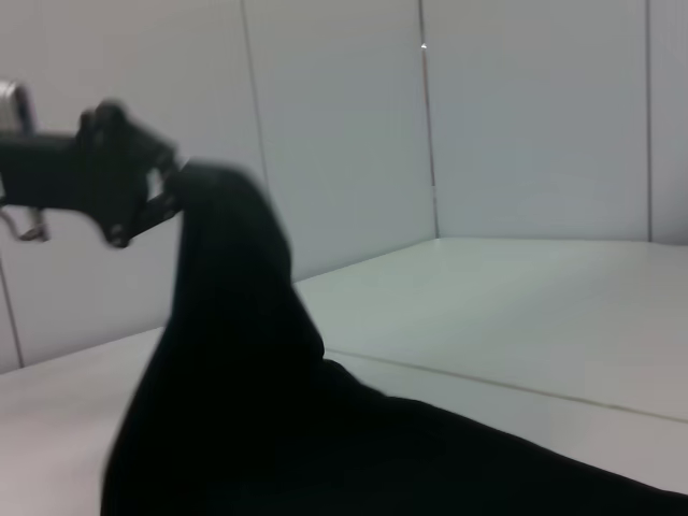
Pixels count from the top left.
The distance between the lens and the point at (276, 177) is 101.6 centimeters.
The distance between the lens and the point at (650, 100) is 96.1 centimeters.
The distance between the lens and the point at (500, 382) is 53.8 centimeters.
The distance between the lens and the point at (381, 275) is 103.2 centimeters.
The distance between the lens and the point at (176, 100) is 89.0 centimeters.
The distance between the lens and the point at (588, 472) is 37.4 centimeters.
